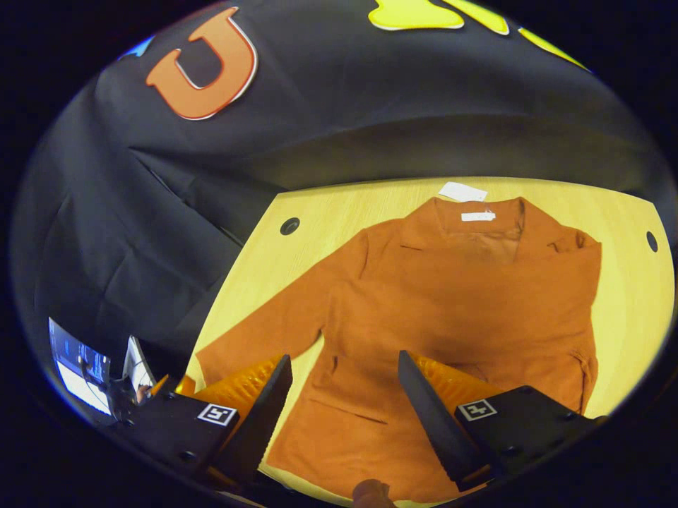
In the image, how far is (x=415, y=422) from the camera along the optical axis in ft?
0.626

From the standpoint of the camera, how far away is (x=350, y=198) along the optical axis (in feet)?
1.691

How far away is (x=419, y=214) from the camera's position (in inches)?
14.48

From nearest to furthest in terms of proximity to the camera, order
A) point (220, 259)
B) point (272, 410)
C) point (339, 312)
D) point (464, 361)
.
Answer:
point (272, 410)
point (464, 361)
point (339, 312)
point (220, 259)

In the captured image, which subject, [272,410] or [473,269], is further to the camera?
[473,269]

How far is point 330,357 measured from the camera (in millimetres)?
293

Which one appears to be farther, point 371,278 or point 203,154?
point 203,154

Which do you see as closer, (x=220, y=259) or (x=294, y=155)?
(x=294, y=155)

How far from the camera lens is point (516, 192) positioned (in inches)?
12.79

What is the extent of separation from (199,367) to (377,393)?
1.439 ft

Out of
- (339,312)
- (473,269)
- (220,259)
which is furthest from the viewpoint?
(220,259)

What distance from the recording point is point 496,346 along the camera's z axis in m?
0.195

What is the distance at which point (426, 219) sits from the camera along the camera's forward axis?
359mm

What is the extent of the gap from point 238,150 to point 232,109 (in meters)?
0.140

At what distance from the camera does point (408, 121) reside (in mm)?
298

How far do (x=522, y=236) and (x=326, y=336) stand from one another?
1.154 feet

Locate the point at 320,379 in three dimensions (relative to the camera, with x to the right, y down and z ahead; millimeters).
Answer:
(-28, 202, 277)

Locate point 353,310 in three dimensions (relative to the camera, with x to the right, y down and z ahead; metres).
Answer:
(0.021, 0.094, 0.324)

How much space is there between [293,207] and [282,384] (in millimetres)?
548

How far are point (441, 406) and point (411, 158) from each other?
0.446 m

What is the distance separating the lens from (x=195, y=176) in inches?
21.52

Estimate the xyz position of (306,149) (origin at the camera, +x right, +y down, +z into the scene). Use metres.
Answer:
(-0.069, -0.247, 0.422)

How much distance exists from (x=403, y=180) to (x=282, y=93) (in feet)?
1.088
